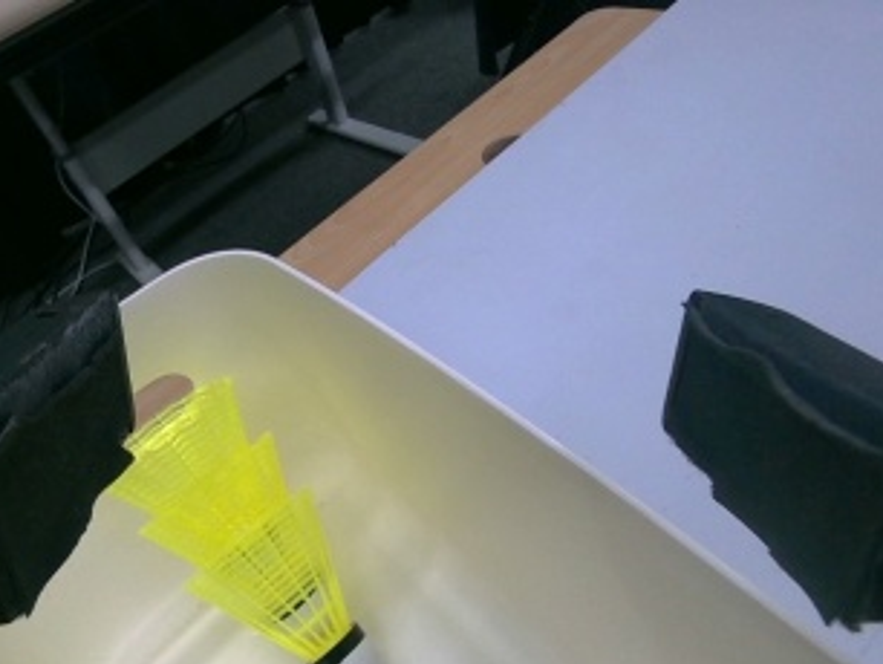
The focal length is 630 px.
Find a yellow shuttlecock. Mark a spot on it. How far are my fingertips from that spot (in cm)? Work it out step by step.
Where the fingertips would meet: at (410, 358), depth ≈ 11.2 cm
Yellow shuttlecock: at (243, 535), depth ≈ 24.1 cm
Forward = object depth - fingertip depth = 24.1 - 11.2 = 12.9 cm
Right of the fingertips ≈ -5.3 cm
Down from the fingertips ≈ 7.1 cm
Straight-line distance = sqrt(forward^2 + right^2 + down^2) = sqrt(12.9^2 + (-5.3)^2 + 7.1^2) = 15.6 cm
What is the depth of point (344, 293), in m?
0.434
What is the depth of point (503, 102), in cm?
58.1
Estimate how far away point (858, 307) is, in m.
0.315
